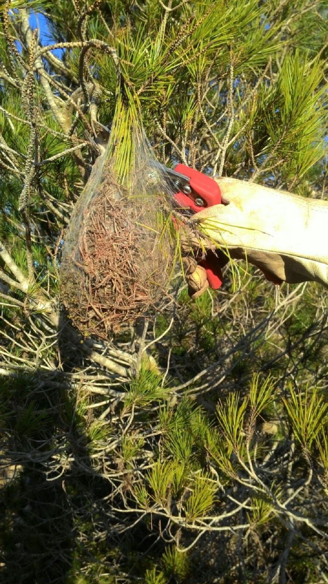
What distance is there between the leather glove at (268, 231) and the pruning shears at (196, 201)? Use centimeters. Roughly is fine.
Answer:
Straight line: 9 centimetres.
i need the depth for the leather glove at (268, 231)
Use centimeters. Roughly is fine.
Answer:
Around 78 centimetres.
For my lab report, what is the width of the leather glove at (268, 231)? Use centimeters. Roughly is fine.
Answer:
15 centimetres, roughly.
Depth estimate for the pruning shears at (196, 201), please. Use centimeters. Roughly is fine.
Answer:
Close to 77 centimetres.
